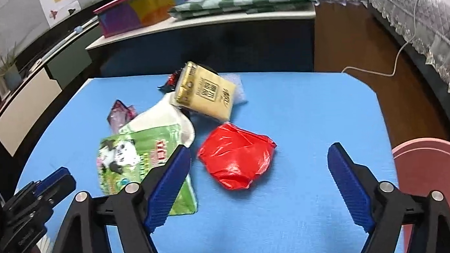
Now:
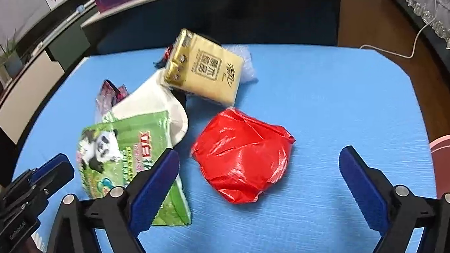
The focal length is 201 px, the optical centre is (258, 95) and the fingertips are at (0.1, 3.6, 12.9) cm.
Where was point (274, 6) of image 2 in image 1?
[261, 40]
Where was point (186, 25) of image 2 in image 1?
[186, 54]
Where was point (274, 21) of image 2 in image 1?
[260, 52]
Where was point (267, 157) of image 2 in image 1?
[255, 156]
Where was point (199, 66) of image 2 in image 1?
[202, 91]
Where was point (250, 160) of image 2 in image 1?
[243, 158]
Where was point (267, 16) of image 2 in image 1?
[254, 49]
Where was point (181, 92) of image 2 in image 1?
[188, 111]
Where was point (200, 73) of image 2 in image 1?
[203, 96]
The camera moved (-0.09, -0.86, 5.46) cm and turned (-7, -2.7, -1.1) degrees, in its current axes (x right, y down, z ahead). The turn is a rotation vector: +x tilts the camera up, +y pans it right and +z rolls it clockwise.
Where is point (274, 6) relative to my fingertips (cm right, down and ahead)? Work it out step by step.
Same point in image 1: (261, 40)
Lens distortion: small
Corrected for the turn = (261, 40) rotated by (7, 2.7, 1.1) degrees = (272, 13)
Parallax in y = 13 - 6 = 7 px, too small to triangulate
Depth ≈ 23.6 cm
Right of the camera ≈ 2.1 cm
Down from the camera ≈ -11.3 cm
From the fingertips = (right, down, depth) - fingertips = (2.1, -11.3, 23.6) - (0.1, 3.6, 12.9) = (2.0, -14.9, 10.7) cm
Would closing now pinch that exact spot? no
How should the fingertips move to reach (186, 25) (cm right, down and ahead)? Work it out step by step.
Same point in image 1: (186, 54)
Lens distortion: too large to triangulate
Depth ≈ 28.7 cm
Right of the camera ≈ -11.2 cm
Down from the camera ≈ -11.1 cm
From the fingertips = (right, down, depth) - fingertips = (-11.2, -11.1, 28.7) - (0.1, 3.6, 12.9) = (-11.3, -14.7, 15.8) cm
Would closing now pinch that exact spot? no
